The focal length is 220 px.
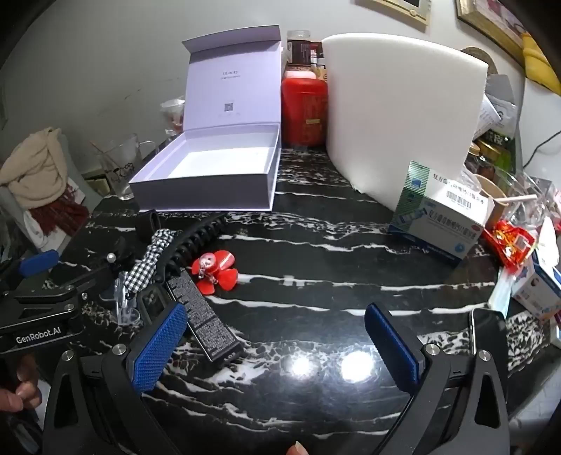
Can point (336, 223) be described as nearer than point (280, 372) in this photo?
No

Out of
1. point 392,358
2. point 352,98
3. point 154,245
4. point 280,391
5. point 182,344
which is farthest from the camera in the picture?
point 352,98

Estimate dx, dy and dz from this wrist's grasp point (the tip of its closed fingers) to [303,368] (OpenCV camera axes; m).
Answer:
(0.021, 0.071, 0.026)

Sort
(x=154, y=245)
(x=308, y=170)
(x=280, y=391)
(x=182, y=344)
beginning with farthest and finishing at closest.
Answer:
(x=308, y=170), (x=154, y=245), (x=182, y=344), (x=280, y=391)

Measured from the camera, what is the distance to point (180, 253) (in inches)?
8.15

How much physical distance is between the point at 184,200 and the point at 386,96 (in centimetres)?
31.2

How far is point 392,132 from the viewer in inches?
8.80

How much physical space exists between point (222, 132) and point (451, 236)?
0.461 meters

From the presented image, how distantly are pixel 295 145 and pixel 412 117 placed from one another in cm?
29.2

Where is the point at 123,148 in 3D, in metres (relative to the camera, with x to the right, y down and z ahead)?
(-0.261, -0.154, 0.275)

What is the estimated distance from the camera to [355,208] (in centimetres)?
29.5

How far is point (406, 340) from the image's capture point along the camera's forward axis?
0.227 ft

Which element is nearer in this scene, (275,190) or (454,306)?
(454,306)

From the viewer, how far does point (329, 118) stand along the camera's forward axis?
37.4cm

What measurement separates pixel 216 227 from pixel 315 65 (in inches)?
19.16

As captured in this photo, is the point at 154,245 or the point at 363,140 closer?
the point at 154,245

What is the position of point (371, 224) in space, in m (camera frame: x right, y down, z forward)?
(0.127, -0.020, 0.272)

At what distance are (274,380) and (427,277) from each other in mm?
202

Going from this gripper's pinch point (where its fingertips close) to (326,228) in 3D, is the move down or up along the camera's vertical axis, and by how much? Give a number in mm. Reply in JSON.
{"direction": "up", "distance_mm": 50}

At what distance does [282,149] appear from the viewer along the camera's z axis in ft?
1.467

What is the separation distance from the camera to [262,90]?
0.381 m

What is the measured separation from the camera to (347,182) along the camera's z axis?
344 millimetres

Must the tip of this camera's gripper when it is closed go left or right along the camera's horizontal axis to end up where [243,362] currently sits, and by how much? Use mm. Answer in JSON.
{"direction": "left", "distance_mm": 29}

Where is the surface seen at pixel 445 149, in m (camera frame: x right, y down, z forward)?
(0.190, -0.101, 0.173)

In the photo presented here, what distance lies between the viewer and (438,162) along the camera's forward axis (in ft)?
0.616

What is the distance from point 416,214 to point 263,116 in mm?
351

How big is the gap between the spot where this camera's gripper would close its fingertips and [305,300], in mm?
80
